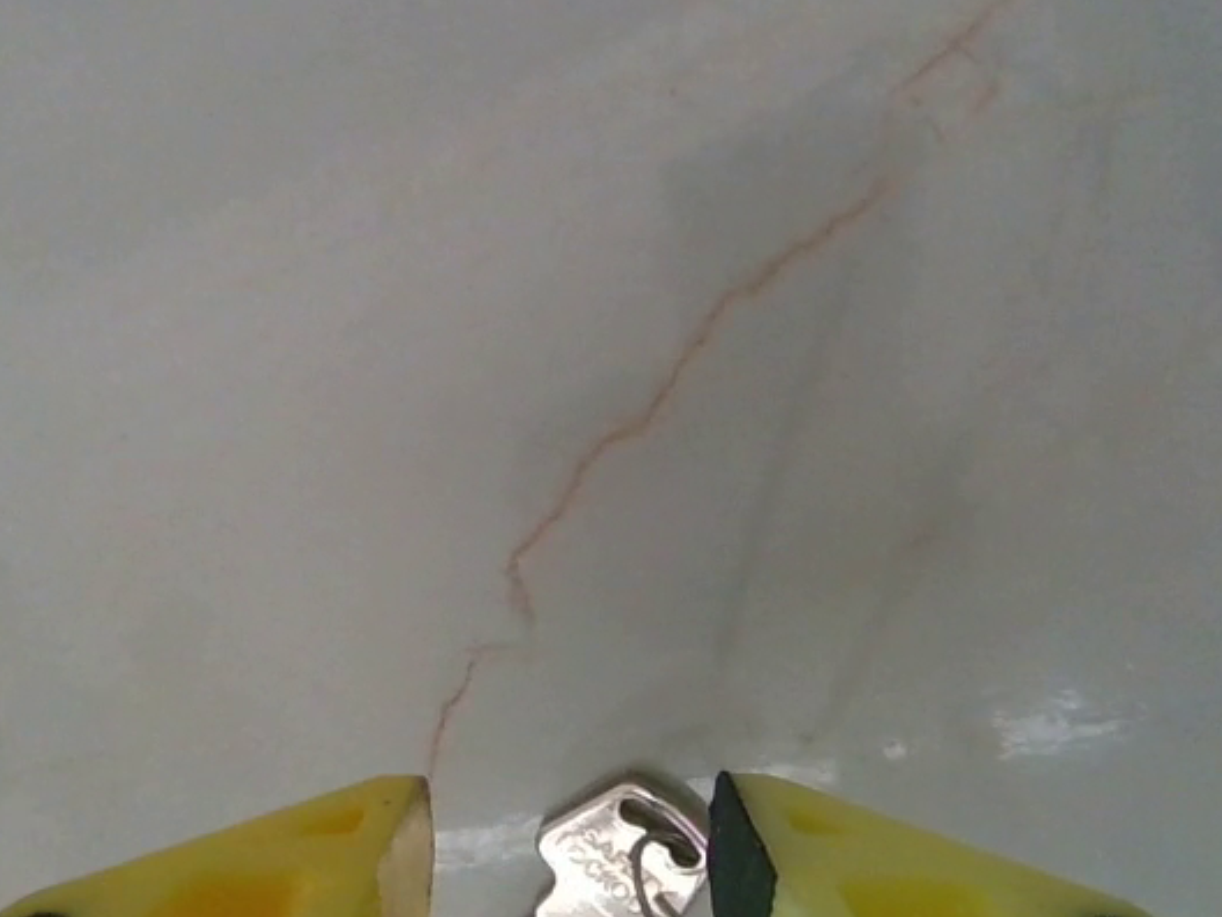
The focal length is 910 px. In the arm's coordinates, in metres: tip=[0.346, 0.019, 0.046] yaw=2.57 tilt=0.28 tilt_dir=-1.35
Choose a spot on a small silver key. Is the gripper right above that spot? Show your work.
Small silver key: pixel (591, 862)
Where the gripper would land: (623, 677)
Gap right in the picture ≈ -0.004 m
Gap up in the picture ≈ -0.030 m
Picture right, in the arm's axes = (cos(yaw), sin(yaw)) = (cos(2.57), sin(2.57)) = (-0.841, 0.541)
Picture up, in the arm's axes = (-sin(yaw), cos(yaw)) = (-0.541, -0.841)
Move = gap right × picture right + gap up × picture up = -0.004 × (-0.841, 0.541) + (-0.030) × (-0.541, -0.841) = (0.020, 0.023) m
New position = tip + move = (0.346, 0.019) + (0.020, 0.023) = (0.366, 0.042) m
Length of the move = √(0.020² + 0.023²) = 0.030 m
Lined up (within 0.02 m)? 0.030 ≥ 0.02, so no
